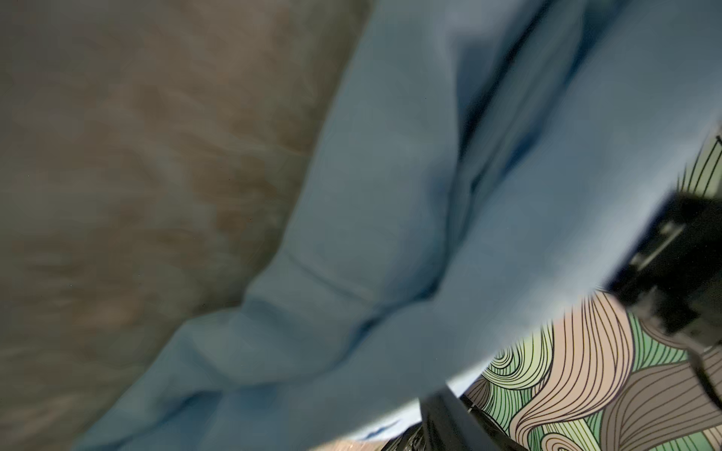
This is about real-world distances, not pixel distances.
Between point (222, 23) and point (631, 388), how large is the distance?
804 mm

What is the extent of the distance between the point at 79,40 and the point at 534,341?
796mm

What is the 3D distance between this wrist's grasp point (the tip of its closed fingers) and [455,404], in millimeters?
37

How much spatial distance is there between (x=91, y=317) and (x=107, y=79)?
0.132 feet

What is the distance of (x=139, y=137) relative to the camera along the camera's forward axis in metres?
0.04

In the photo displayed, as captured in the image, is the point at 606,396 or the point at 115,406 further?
the point at 606,396

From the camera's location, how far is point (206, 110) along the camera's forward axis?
46 mm

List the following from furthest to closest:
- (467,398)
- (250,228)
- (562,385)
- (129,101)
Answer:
(467,398) → (562,385) → (250,228) → (129,101)

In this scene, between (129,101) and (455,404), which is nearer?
(129,101)

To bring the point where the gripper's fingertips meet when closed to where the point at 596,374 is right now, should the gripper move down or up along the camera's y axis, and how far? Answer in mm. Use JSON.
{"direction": "down", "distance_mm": 234}

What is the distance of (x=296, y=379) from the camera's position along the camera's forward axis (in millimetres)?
72

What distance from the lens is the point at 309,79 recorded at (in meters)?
0.06

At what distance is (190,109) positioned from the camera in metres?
0.04

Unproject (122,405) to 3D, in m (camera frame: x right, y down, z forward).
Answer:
(-0.055, 0.038, 0.059)

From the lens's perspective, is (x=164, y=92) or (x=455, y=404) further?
(x=455, y=404)

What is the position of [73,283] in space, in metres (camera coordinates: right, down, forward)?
(-0.050, 0.008, 0.044)

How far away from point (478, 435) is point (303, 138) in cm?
8.0

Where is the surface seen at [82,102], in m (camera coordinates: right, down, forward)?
(-0.039, -0.017, 0.036)

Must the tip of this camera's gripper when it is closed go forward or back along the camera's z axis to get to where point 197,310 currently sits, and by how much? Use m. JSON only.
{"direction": "back", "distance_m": 0.031}

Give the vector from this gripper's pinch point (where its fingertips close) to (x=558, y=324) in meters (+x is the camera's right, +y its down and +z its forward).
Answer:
(0.461, 0.147, 0.478)

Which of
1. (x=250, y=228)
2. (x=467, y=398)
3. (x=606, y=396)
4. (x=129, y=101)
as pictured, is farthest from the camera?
(x=467, y=398)

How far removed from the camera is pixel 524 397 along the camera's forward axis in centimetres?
64.9

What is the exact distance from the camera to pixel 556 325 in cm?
57.6

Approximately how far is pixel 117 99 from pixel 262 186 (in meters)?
0.03

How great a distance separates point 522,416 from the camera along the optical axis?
2.162 ft

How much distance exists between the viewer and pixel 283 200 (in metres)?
0.07

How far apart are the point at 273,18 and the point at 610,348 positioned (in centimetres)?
76.0
